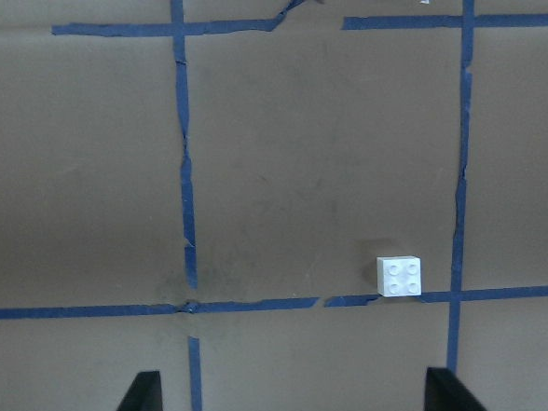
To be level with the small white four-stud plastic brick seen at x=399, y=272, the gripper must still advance 8.1 inches.
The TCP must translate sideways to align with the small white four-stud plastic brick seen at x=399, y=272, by 4.2 inches right.
